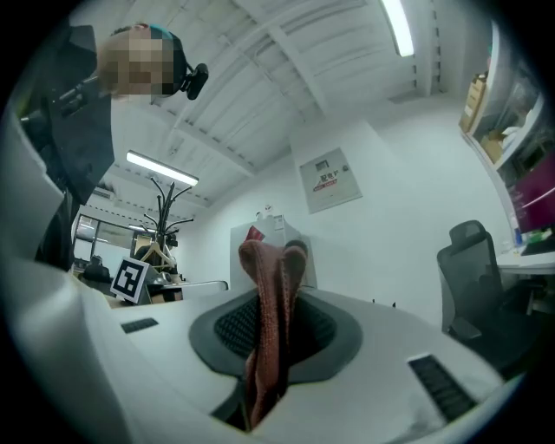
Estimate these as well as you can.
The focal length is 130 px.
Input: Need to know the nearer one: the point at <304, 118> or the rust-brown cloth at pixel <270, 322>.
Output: the rust-brown cloth at pixel <270, 322>
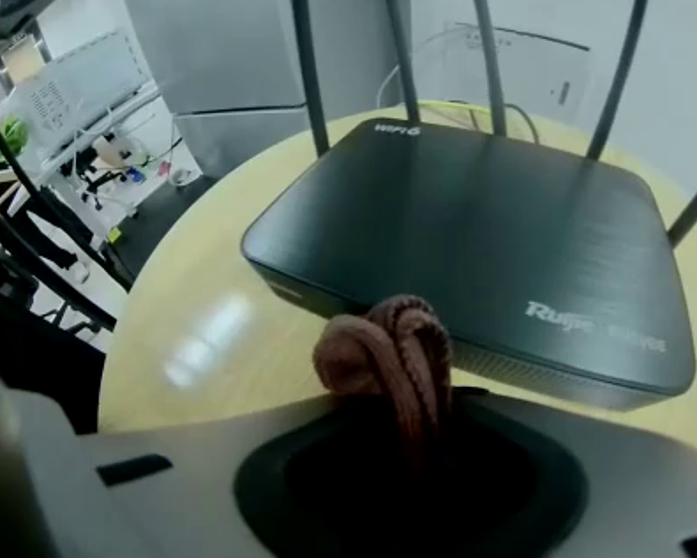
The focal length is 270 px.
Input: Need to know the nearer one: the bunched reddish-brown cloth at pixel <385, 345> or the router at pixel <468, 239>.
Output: the bunched reddish-brown cloth
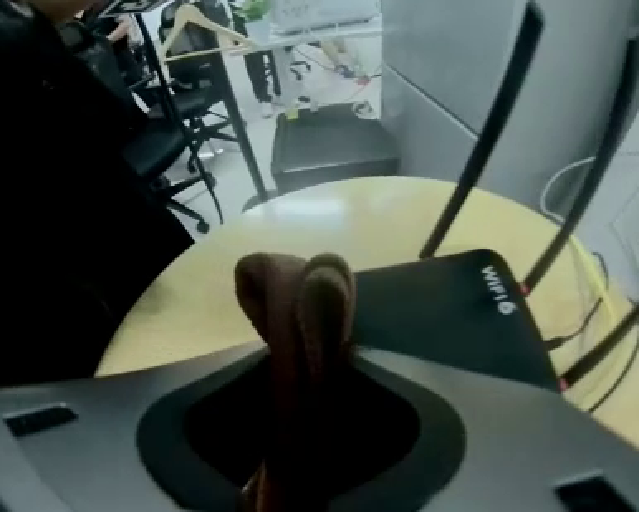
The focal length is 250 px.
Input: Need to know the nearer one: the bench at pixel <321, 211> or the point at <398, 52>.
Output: the bench at pixel <321, 211>
